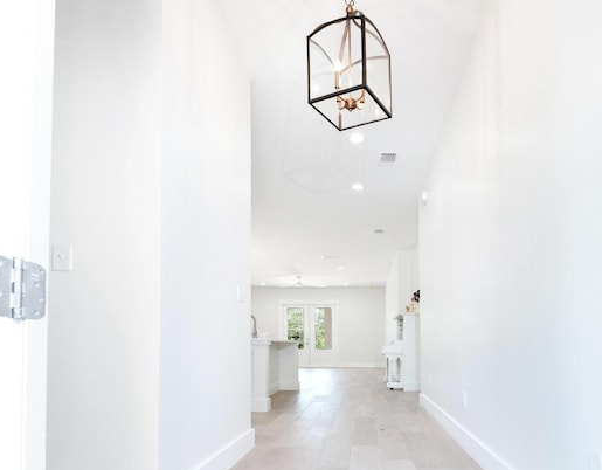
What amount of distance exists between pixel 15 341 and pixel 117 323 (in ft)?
5.42

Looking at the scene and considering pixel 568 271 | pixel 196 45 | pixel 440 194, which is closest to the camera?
pixel 568 271

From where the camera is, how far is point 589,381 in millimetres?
2142

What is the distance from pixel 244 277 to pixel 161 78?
2.01 meters

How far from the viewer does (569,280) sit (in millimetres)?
2336

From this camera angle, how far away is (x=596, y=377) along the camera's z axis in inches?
82.1

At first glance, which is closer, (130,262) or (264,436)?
(130,262)

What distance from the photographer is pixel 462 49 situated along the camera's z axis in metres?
4.64

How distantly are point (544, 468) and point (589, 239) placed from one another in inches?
40.9

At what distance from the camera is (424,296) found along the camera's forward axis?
22.8 feet

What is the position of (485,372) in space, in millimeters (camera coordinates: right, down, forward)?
(1093, 813, 3817)

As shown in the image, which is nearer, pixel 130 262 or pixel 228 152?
pixel 130 262

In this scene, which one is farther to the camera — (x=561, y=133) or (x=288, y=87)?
(x=288, y=87)

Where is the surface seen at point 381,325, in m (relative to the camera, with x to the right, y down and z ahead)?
(2.13, 2.40, 17.04)

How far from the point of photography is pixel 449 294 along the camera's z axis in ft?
17.0

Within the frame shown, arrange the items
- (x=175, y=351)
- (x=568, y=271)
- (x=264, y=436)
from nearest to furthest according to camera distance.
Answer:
(x=568, y=271) → (x=175, y=351) → (x=264, y=436)

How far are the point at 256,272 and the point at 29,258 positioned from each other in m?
12.5

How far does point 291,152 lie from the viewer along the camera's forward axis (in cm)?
645

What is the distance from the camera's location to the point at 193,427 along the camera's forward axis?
309cm

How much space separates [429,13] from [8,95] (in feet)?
12.2

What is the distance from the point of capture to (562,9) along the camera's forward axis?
245cm

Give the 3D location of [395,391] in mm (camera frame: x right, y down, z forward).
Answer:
(1292, 2132, 8795)

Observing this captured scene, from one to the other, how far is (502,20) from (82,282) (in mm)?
2612
